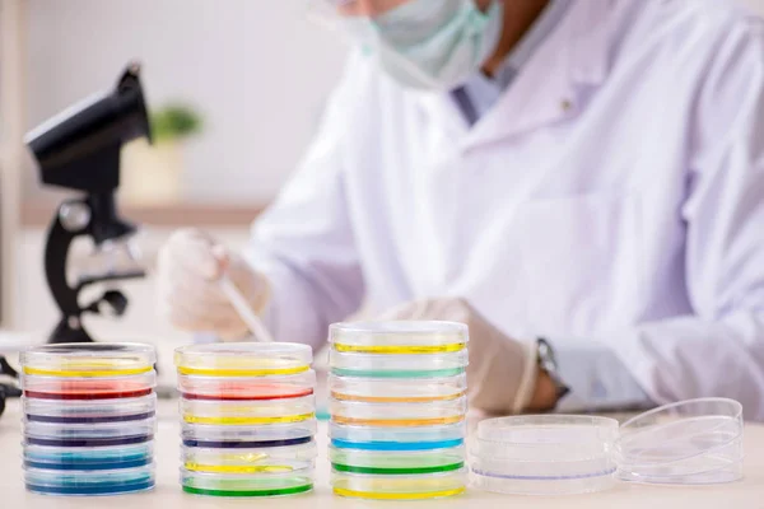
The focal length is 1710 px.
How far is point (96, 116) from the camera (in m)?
1.729
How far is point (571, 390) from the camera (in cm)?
160.6
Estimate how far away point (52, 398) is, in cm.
113.3
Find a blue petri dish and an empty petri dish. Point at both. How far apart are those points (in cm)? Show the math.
Blue petri dish: at (89, 481), depth ≈ 113.4 cm
Empty petri dish: at (544, 454), depth ≈ 116.6 cm
Offset across the image ≈ 30.4 cm
Depth offset = 116.6 - 113.4 = 3.2 cm
Straight-line distance = sqrt(offset across the image^2 + depth offset^2) = sqrt(30.4^2 + 3.2^2) = 30.6 cm
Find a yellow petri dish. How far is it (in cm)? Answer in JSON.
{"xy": [88, 360], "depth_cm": 113.9}
